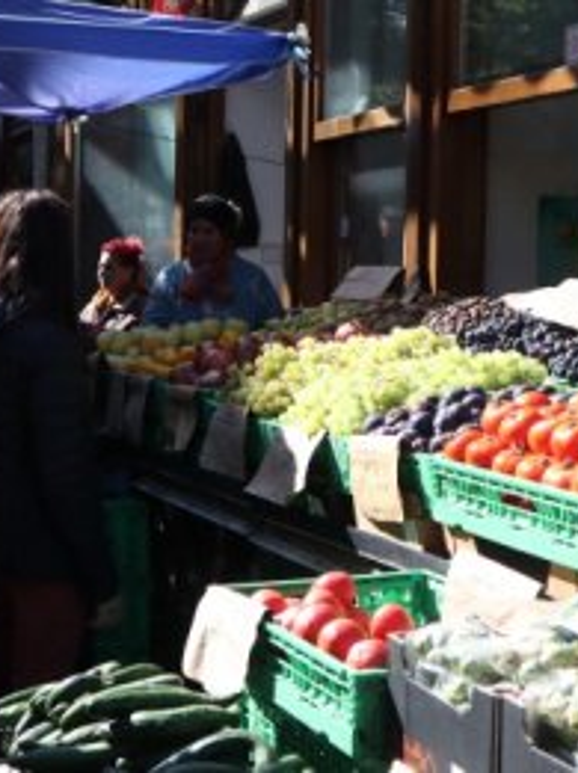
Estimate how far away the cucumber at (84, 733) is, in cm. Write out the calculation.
Opposite edges: (59, 738), (109, 732)
Physical size ≈ 11.1 cm
Apparent size = √((109 - 59)² + (738 - 732)²) = 50 px
Focal length ≈ 1520 px
Distance = focal length × physical size / apparent size = 1520 × 11.1 / 50 = 337.4 cm
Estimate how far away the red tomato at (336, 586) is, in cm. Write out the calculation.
Opposite edges: (310, 592), (357, 592)
Physical size ≈ 10.5 cm
Apparent size = 357 - 310 = 47 px
Distance = focal length × physical size / apparent size = 1520 × 10.5 / 47 = 339.6 cm
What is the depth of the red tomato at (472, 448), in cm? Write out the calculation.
Opposite edges: (446, 453), (505, 444)
Physical size ≈ 13.9 cm
Apparent size = √((505 - 446)² + (453 - 444)²) = 60 px
Distance = focal length × physical size / apparent size = 1520 × 13.9 / 60 = 352.1 cm
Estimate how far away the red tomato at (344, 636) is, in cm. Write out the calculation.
Opposite edges: (355, 619), (325, 653)
Physical size ≈ 9.2 cm
Apparent size = √((355 - 325)² + (653 - 619)²) = 45 px
Distance = focal length × physical size / apparent size = 1520 × 9.2 / 45 = 310.8 cm
